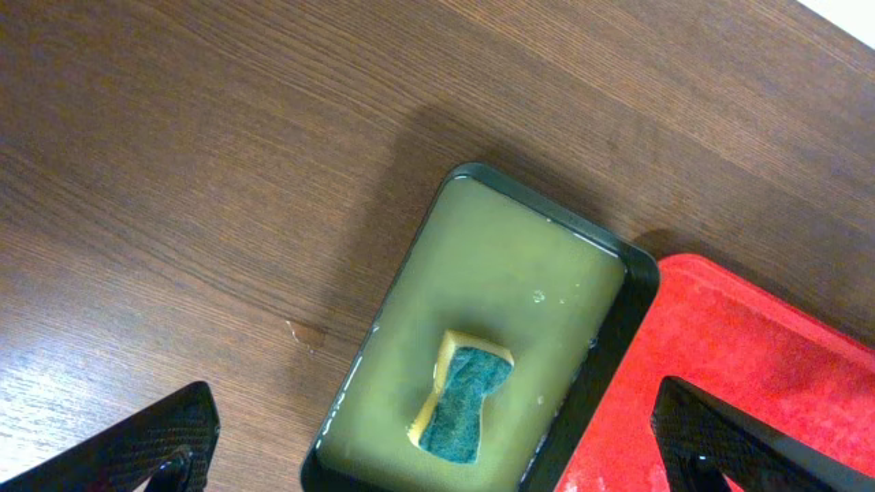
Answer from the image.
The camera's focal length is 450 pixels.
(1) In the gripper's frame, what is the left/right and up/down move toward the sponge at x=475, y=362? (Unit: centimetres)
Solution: Right: 2.7 centimetres, down: 15.3 centimetres.
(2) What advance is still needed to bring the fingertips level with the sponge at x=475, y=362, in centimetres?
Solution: 19.1 centimetres.
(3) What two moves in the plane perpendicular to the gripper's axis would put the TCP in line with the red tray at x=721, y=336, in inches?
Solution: Right: 10.0 inches, down: 6.9 inches.
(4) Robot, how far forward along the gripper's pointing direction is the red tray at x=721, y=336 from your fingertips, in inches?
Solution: 9.8 inches.
